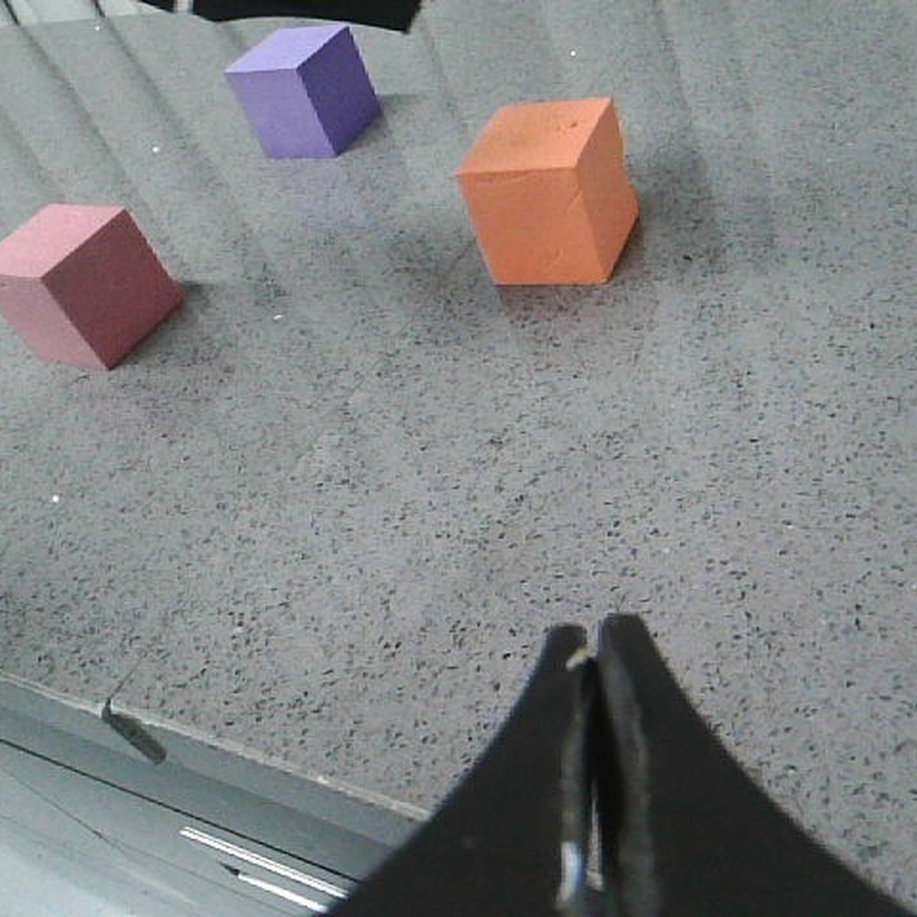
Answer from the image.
### I'm about to grab the cube seen at (x=549, y=195). How wide is it? Reply in plain English.
The estimated width of the cube seen at (x=549, y=195) is 8.0 cm.

